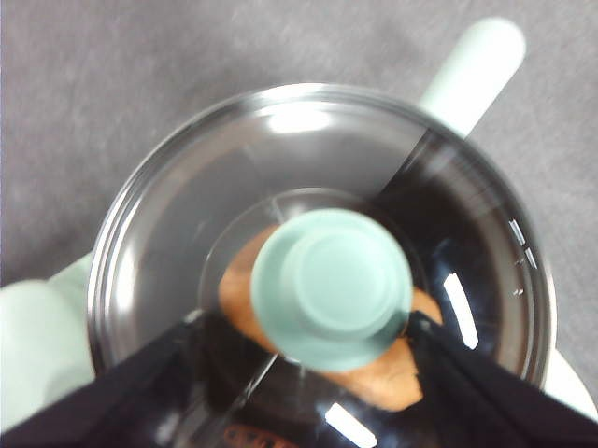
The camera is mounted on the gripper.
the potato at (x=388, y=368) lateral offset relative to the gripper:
2.9 cm to the right
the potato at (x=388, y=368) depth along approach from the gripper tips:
2.2 cm
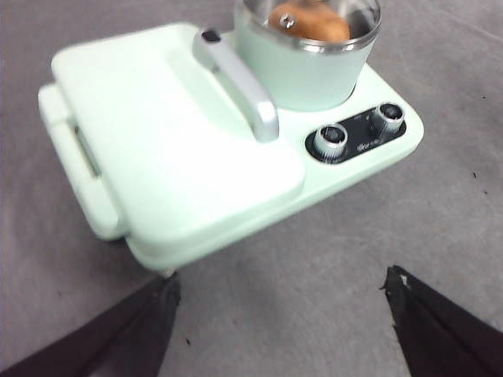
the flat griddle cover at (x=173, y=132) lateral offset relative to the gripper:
10.2 cm to the left
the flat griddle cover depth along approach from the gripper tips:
25.4 cm
